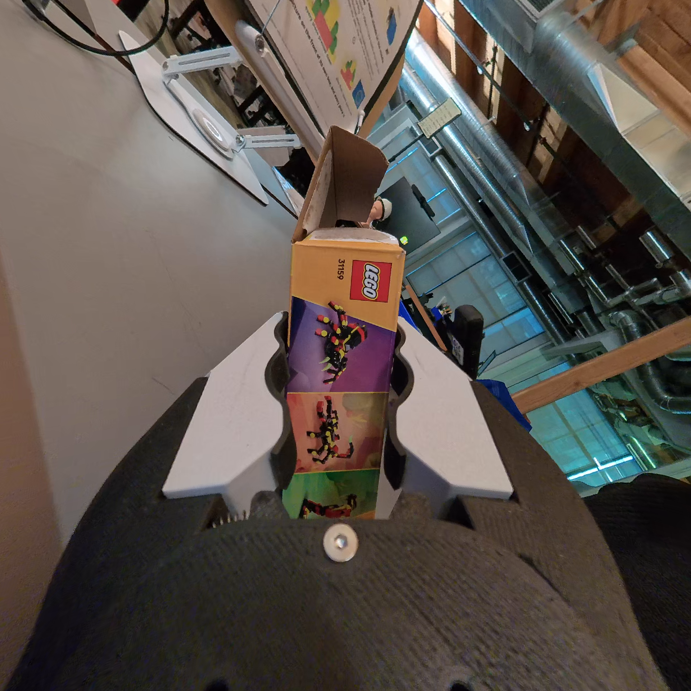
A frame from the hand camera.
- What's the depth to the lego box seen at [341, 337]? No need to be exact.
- I'd say 0.12 m.
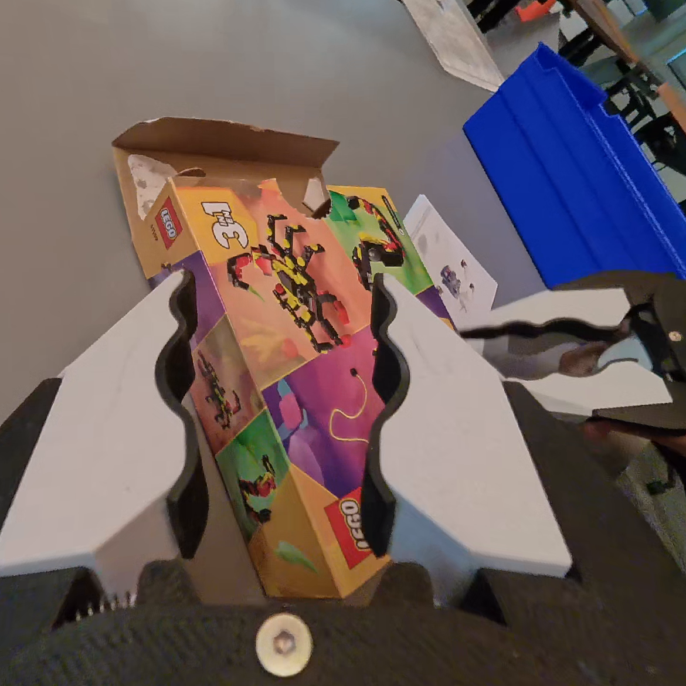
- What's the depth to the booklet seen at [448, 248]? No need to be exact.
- I'd say 0.39 m.
